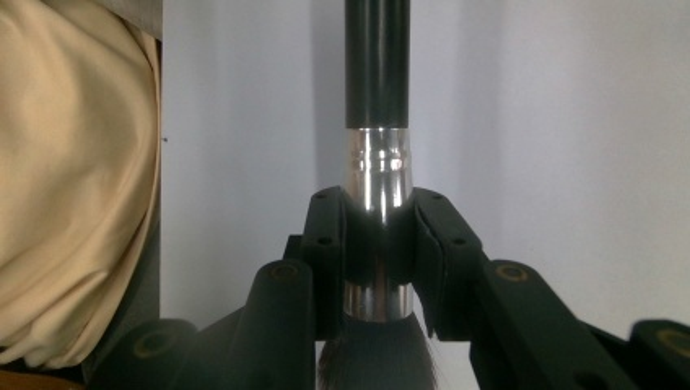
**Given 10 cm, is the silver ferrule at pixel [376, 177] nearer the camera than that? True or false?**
True.

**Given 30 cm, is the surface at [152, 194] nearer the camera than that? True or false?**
True.

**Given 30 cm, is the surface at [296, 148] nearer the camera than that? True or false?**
True.

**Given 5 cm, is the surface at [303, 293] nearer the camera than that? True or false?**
False.

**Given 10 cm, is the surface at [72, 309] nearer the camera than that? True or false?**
False.

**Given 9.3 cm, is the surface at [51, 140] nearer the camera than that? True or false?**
False.

